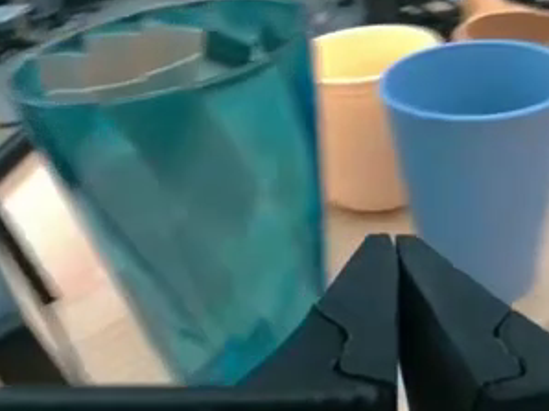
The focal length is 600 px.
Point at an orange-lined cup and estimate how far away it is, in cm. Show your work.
Location: (358, 52)
Edges: (376, 27), (388, 209)
Apparent span = √((388 − 376)² + (209 − 27)²) = 182 px
Actual span ≈ 11.3 cm
Depth = focal length × actual span / apparent span = 600 × 11.3 / 182 = 37.3 cm
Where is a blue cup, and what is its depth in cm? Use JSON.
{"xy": [479, 94], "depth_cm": 28.5}
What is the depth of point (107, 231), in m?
0.167
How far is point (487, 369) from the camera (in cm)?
6.1
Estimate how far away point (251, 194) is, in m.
0.164
